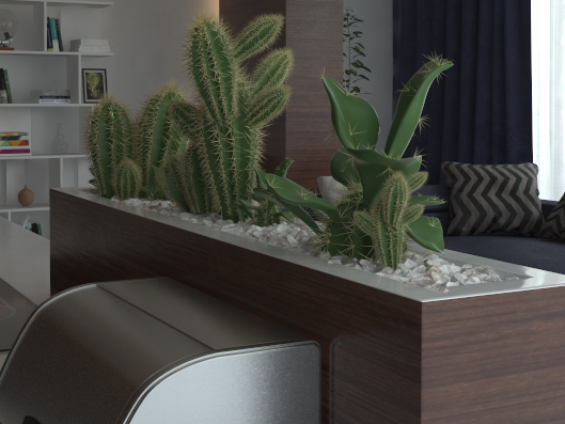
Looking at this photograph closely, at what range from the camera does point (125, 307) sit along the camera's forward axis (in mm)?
965

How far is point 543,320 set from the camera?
0.78 metres

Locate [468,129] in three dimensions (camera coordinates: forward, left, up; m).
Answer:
(7.18, -1.40, 0.63)

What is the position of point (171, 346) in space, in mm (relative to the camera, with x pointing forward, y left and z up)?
(822, 96, -116)

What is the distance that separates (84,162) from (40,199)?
1.36 feet

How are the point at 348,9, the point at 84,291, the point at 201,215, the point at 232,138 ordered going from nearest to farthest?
the point at 84,291, the point at 232,138, the point at 201,215, the point at 348,9

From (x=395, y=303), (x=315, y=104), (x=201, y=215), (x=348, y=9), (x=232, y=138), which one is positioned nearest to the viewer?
(x=395, y=303)

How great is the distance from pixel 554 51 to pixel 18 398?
6.01 meters

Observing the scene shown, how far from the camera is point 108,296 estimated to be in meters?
1.01

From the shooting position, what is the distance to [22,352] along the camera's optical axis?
3.31 feet

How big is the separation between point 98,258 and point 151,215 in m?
0.20

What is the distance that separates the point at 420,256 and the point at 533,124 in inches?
239

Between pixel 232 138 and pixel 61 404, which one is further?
pixel 232 138

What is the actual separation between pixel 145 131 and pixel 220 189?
32 cm

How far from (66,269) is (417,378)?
36.5 inches

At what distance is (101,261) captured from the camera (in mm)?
1374

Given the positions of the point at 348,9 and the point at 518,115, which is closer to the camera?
the point at 518,115

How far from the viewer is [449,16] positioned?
7239 mm

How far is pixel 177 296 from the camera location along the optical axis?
1.01m

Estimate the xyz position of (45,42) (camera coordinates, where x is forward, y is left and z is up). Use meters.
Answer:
(6.32, 1.62, 1.16)

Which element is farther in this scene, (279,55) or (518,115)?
(518,115)

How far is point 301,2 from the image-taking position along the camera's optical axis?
6.30 metres

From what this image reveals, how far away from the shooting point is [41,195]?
6739 mm
